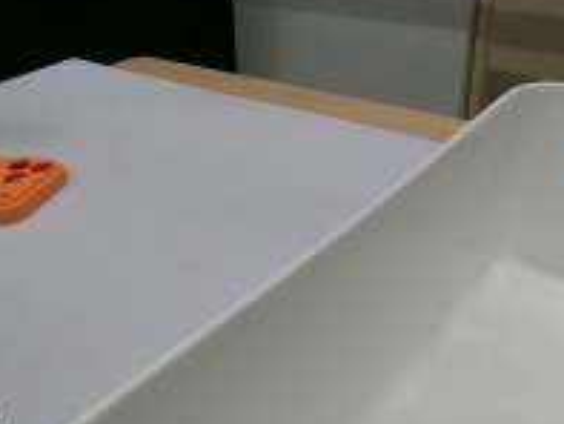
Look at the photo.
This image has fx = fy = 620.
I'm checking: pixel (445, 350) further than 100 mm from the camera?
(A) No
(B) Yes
(B) Yes
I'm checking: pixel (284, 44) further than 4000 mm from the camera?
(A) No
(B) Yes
(A) No
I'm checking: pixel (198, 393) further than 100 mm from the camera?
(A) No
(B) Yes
(B) Yes
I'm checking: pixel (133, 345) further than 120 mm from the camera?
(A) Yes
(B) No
(A) Yes
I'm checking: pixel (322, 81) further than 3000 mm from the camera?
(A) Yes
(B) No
(B) No
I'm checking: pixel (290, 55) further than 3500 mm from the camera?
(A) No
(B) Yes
(A) No
